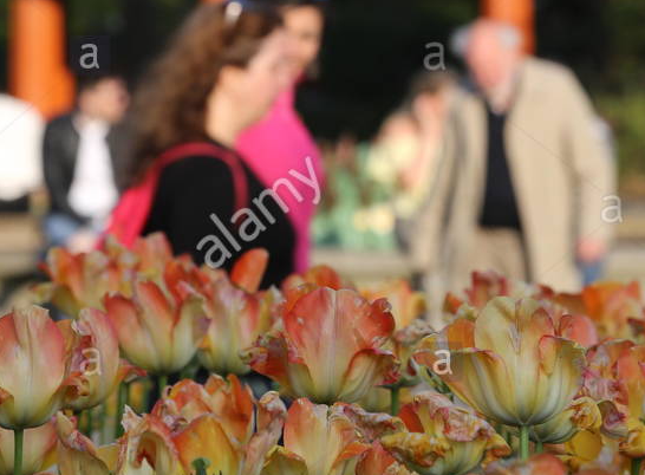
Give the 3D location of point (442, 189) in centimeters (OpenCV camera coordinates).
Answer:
(45, -18, 1729)

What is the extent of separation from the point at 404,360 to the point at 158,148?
15.1 feet

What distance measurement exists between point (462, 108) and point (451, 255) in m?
0.58

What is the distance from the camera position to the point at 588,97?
172 ft

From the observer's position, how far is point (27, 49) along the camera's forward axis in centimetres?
3603

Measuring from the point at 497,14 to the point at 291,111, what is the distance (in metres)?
22.5

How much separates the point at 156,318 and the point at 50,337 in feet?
2.66

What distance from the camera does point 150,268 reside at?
624cm

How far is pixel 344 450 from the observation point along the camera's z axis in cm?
435

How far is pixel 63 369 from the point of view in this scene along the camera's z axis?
4551 millimetres

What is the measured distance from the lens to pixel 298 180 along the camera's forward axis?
11.4 metres

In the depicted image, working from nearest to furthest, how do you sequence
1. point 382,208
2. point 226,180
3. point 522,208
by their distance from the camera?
point 226,180, point 522,208, point 382,208

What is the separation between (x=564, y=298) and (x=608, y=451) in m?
1.44

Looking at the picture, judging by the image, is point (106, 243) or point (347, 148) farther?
point (347, 148)

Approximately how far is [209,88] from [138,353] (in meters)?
4.83

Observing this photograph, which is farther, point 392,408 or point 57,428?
point 392,408

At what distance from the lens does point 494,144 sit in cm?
1705

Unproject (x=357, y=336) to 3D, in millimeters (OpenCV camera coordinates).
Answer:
(36, 103, 4801)

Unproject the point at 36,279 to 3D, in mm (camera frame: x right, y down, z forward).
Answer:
(-1619, 237, 25969)

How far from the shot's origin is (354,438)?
441 cm

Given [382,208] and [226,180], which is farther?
[382,208]

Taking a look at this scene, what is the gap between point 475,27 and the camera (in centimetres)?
1698

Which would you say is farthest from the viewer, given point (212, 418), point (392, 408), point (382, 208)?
point (382, 208)
